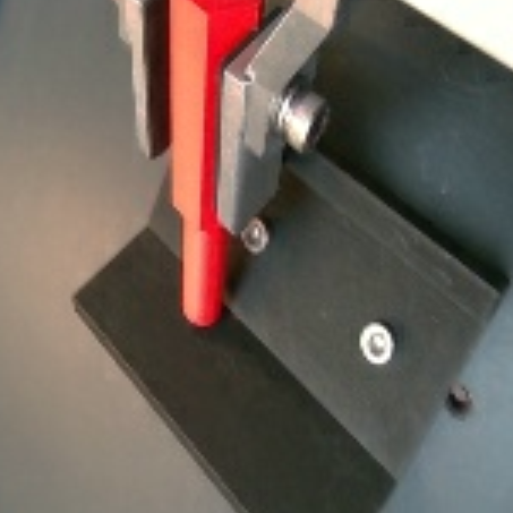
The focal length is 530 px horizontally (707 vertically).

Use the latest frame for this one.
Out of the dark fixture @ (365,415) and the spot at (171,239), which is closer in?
the dark fixture @ (365,415)
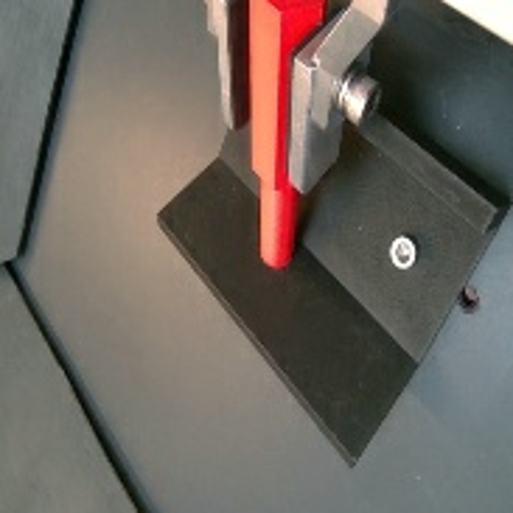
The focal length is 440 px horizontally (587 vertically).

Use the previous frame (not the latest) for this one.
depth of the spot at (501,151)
17.0 cm
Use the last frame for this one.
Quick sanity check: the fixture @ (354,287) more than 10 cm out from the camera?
yes
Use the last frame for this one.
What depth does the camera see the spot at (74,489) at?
29.0 cm
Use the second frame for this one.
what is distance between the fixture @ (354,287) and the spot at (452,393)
4.9 cm
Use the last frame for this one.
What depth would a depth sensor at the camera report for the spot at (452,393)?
17.4 cm
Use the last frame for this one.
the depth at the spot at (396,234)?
17.5 cm
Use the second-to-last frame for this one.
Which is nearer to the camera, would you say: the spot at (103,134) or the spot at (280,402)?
the spot at (280,402)
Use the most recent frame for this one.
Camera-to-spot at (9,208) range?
33.0 cm
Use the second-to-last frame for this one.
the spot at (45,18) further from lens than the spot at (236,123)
yes
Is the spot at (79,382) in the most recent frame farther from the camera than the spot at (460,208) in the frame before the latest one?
yes
